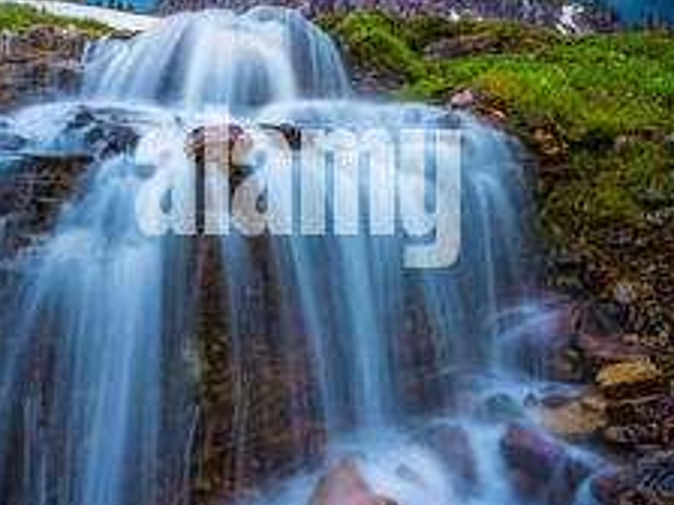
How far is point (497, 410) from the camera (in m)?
4.383
